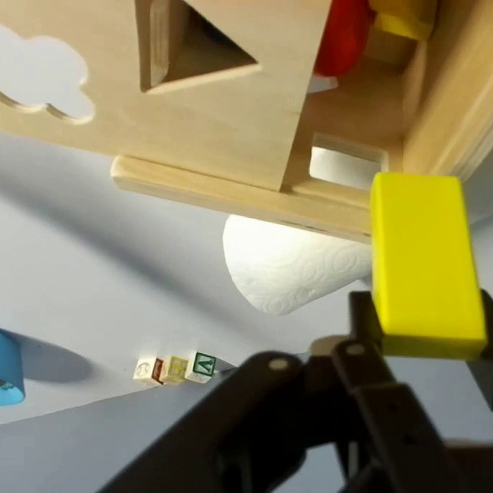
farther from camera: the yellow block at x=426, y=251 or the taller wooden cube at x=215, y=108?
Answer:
I think the taller wooden cube.
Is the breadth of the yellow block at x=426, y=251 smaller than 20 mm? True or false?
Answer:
False.
